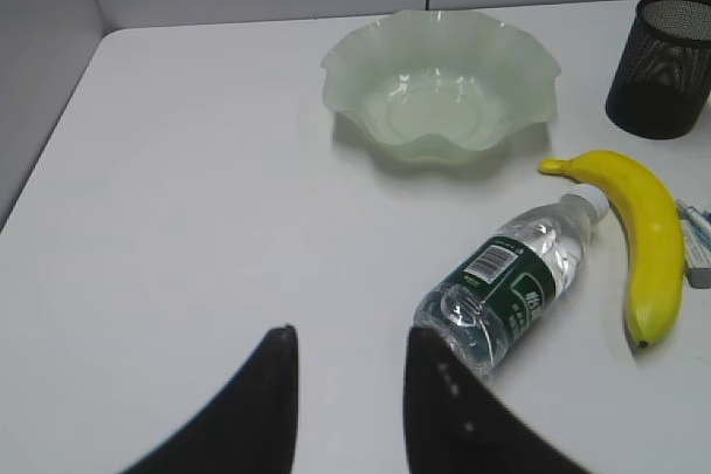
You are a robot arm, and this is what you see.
### Robot, how far are your fingertips from the bottle?
0.244m

### In which direction and by how much should the end effector translate sideways to align with the yellow banana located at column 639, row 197?
0.219m right

### What's the spacing between the jaw tips and the white cap?
0.387m

